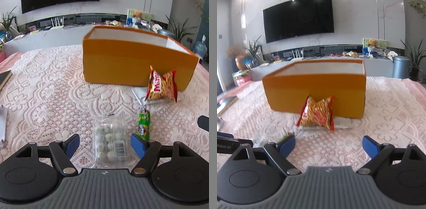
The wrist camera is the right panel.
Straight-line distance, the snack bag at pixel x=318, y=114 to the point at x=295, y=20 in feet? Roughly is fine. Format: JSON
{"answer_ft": 6}

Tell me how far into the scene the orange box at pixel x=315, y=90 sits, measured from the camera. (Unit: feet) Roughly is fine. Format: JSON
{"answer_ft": 1}

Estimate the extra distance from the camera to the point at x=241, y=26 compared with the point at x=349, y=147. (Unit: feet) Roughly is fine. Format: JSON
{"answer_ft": 5}

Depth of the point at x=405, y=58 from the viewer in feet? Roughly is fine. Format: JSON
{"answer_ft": 4}

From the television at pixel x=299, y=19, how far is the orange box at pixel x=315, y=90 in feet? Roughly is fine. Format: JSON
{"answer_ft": 6}

